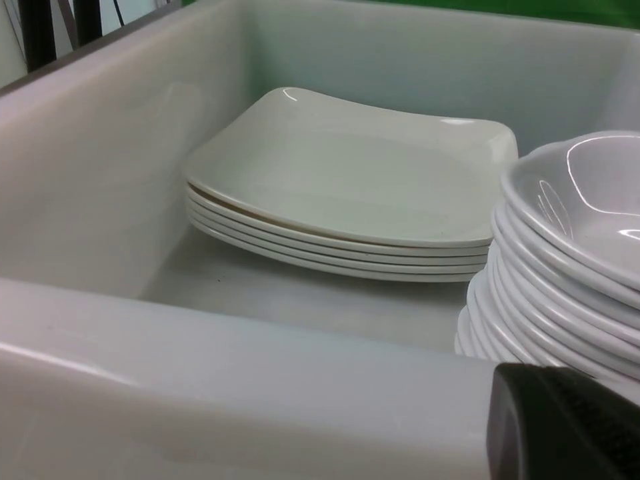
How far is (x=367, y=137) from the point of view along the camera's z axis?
55.2cm

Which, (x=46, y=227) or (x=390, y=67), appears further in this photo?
(x=390, y=67)

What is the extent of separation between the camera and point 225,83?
536mm

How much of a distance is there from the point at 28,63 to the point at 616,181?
970 millimetres

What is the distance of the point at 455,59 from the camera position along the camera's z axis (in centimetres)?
56.0

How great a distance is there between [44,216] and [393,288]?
0.23m

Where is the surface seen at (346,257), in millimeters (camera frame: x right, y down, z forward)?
(17, 11, 384)

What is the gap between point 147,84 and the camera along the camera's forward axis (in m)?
0.40

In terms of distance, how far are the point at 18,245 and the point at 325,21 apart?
1.228 ft

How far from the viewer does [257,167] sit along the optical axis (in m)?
0.50

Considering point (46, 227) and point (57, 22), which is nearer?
point (46, 227)

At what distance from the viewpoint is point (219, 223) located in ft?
1.36

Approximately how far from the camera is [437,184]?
0.50m

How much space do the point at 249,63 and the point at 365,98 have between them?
0.12 metres

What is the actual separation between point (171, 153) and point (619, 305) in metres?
0.33

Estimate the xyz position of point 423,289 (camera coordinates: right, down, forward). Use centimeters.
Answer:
(7.2, 3.5, 41.8)

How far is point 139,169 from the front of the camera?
39.5 centimetres

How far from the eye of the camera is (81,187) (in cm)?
33.3

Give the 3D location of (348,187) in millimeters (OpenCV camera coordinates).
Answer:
(23, -43, 499)

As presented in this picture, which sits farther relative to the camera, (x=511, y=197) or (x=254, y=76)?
(x=254, y=76)

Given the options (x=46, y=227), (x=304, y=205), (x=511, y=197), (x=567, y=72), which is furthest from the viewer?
(x=567, y=72)

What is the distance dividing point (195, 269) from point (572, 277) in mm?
284

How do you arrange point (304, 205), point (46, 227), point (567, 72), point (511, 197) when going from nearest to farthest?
point (511, 197)
point (46, 227)
point (304, 205)
point (567, 72)
